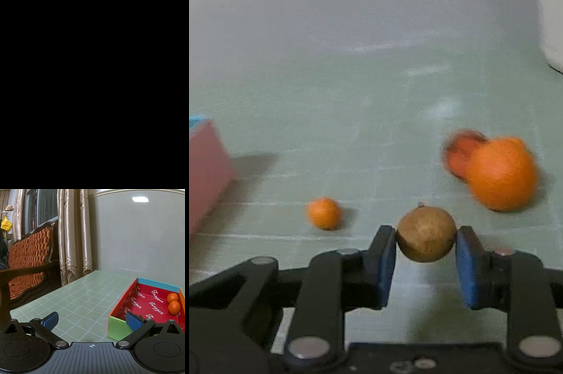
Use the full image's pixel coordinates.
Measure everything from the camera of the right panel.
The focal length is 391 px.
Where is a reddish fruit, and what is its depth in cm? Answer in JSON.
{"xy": [461, 151], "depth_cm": 23.0}
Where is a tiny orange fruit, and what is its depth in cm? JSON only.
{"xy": [324, 213], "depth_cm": 21.9}
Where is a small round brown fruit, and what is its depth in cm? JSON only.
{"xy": [425, 232], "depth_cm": 12.4}
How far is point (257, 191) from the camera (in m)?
0.275
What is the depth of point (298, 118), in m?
0.370
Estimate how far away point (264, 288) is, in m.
0.077
